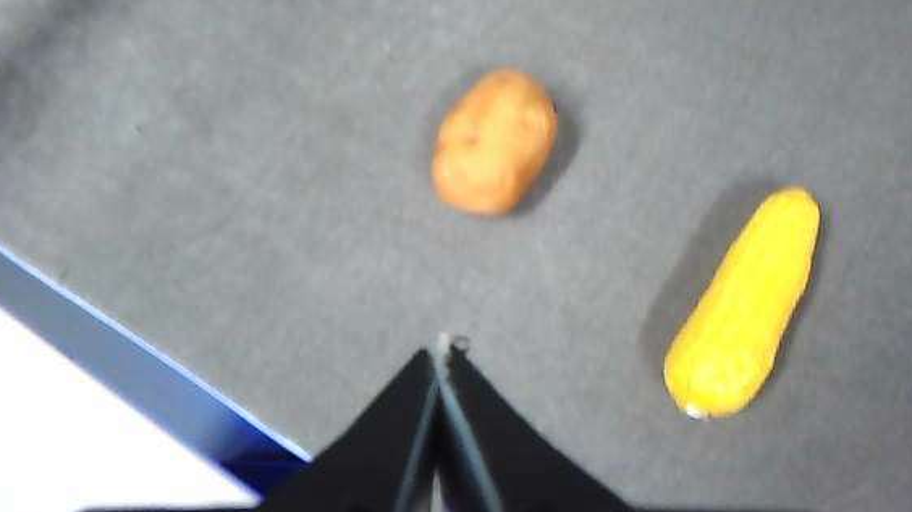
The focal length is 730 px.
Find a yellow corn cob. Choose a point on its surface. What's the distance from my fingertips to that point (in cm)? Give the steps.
Where the fingertips would meet: at (440, 365), depth ~ 13.4 cm
Yellow corn cob: at (722, 356), depth ~ 35.2 cm
Ahead = object depth - fingertip depth = 35.2 - 13.4 = 21.8 cm
Right of the fingertips ~ 13.5 cm
Down from the fingertips ~ 3.7 cm
Distance = sqrt(ahead**2 + right**2 + down**2) = sqrt(21.8**2 + 13.5**2 + 3.7**2) = 25.9 cm
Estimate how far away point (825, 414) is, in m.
0.375
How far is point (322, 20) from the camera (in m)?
0.524
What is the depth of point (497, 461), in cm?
9.0
